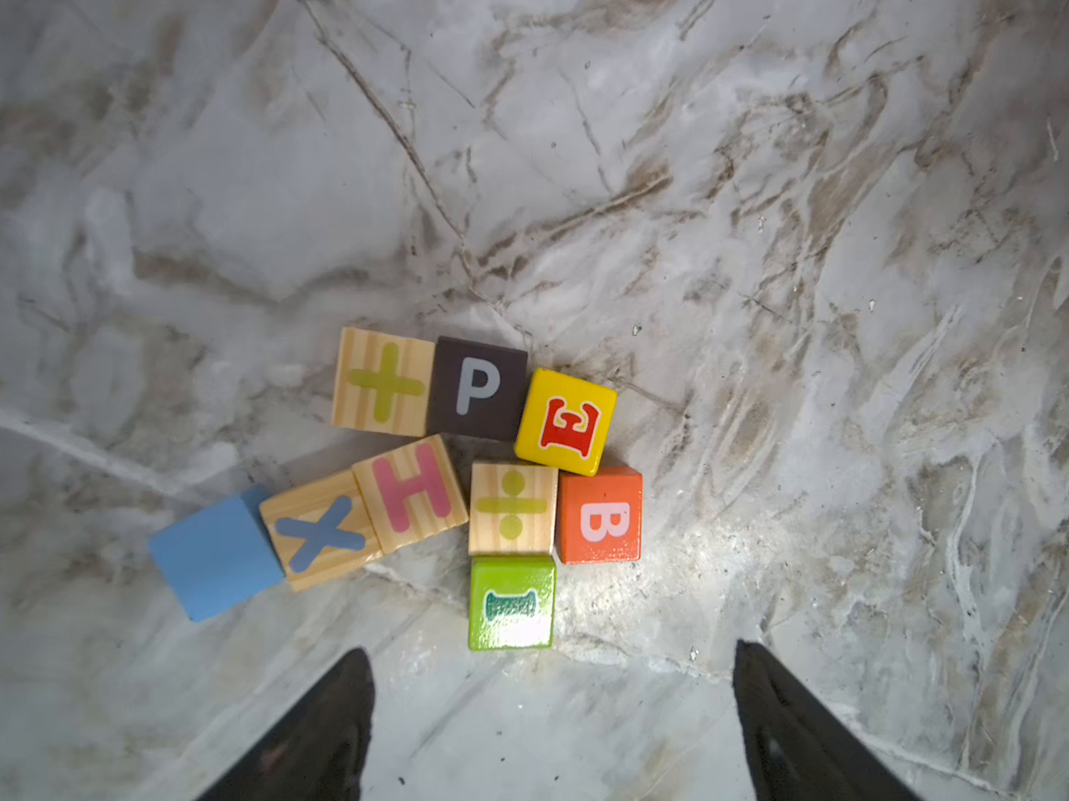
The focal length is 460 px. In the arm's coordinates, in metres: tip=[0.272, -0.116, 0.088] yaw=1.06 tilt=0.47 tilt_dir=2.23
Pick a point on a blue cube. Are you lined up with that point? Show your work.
Blue cube: at (215, 555)
Going straight down, the gripper lands at: (524, 564)
Error right in the picture ~ -0.094 m
Error up in the picture ~ 0.008 m
Picture right, in the arm's axes = (cos(yaw), sin(yaw)) = (cos(1.06), sin(1.06)) = (0.489, 0.872)
Picture up, in the arm's axes = (-sin(yaw), cos(yaw)) = (-0.872, 0.489)
Move = error right * picture right + error up * picture up = -0.094 * (0.489, 0.872) + 0.008 * (-0.872, 0.489) = (-0.053, -0.078) m
New position = tip + move = (0.272, -0.116) + (-0.053, -0.078) = (0.219, -0.194) m
Length of the move = sqrt((-0.053)**2 + (-0.078)**2) = 0.094 m
Lined up (within 0.02 m)? 0.094 >= 0.02, so no
